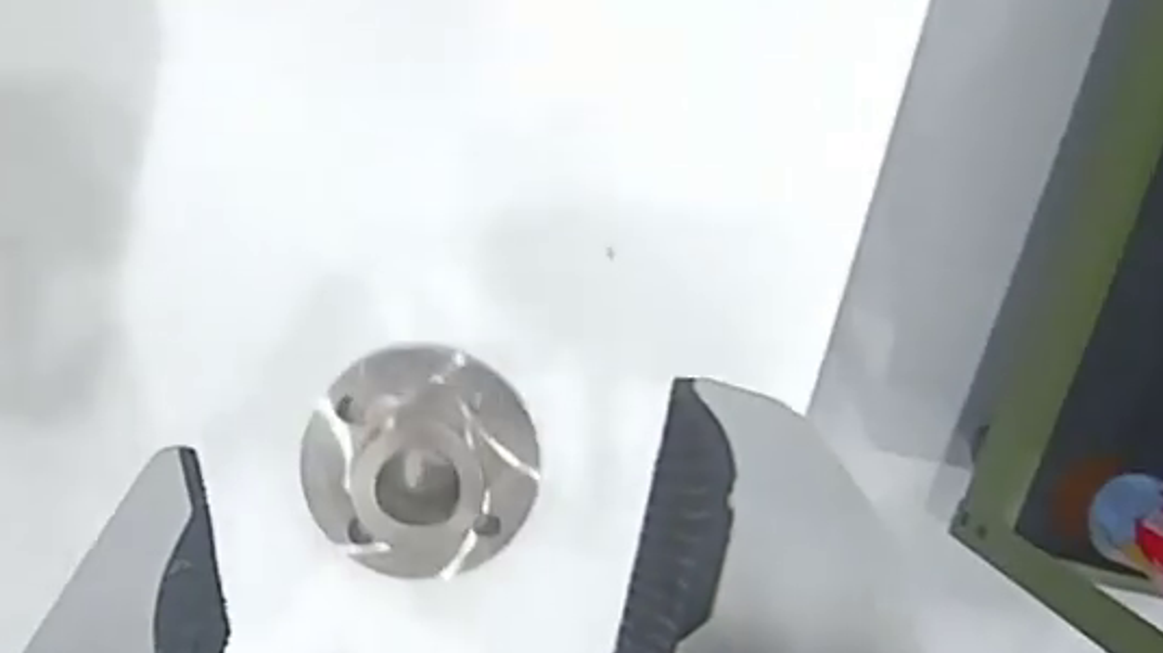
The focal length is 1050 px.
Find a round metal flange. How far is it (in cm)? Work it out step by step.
Position in the image: (417, 463)
Endpoints: (320, 405), (524, 521)
Apparent span = √((524 - 320)² + (521 - 405)²) = 235 px
True span ≈ 5.4 cm
Depth = focal length · true span / apparent span = 1050 · 5.4 / 235 = 24.1 cm
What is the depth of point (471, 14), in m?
0.220
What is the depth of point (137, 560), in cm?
10.8
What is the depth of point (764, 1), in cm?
21.7
